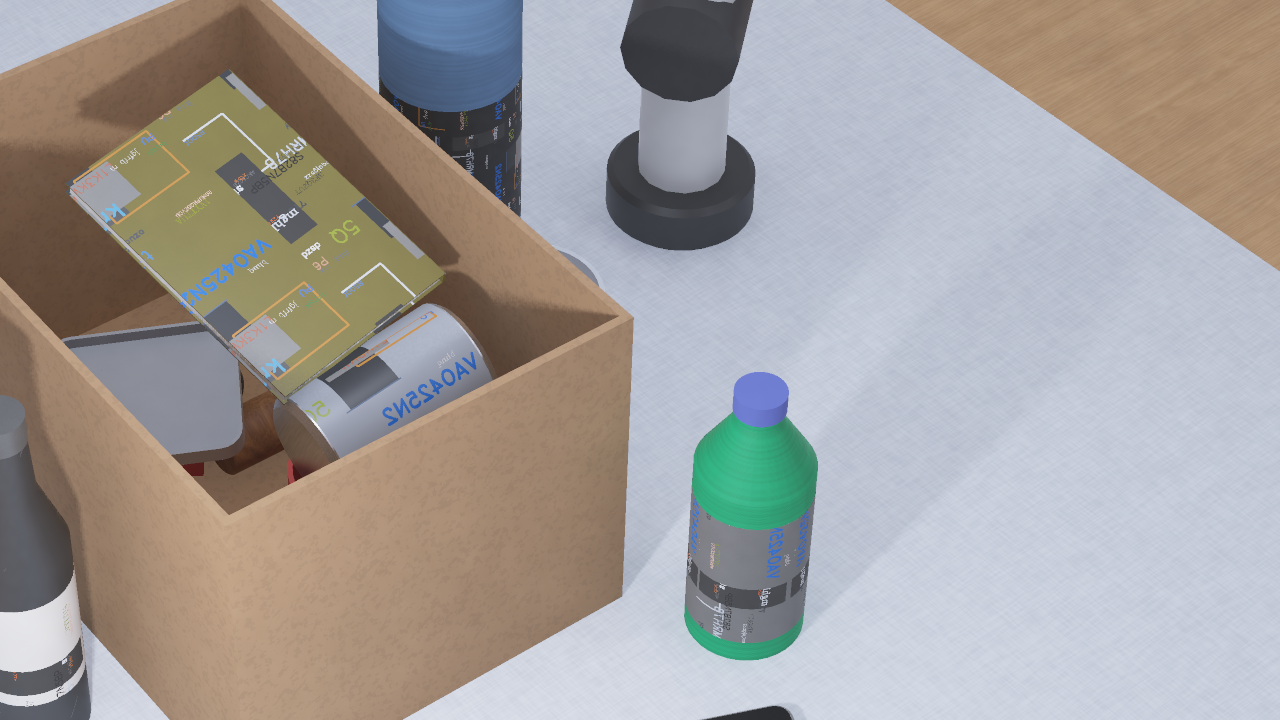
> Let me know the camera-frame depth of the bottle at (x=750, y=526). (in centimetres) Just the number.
183
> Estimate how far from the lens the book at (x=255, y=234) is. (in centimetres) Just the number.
188
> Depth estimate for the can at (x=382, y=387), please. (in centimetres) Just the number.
184
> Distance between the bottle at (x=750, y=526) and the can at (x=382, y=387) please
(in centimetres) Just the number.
22
